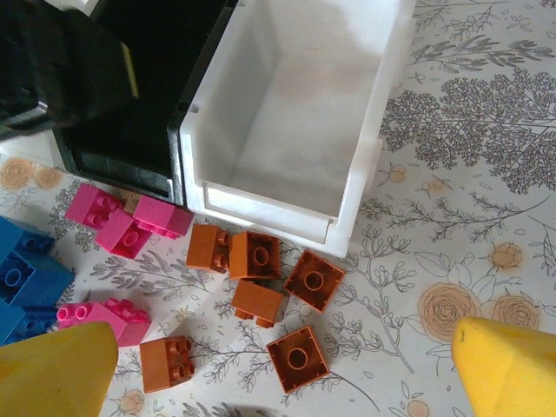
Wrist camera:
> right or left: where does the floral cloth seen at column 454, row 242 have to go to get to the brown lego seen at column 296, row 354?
left
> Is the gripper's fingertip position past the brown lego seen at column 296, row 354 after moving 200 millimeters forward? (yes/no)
yes
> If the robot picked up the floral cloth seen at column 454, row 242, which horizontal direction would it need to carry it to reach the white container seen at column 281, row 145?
left
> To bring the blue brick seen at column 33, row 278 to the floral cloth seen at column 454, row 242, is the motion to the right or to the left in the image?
right
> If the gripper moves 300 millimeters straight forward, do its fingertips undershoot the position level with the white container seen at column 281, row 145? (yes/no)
no
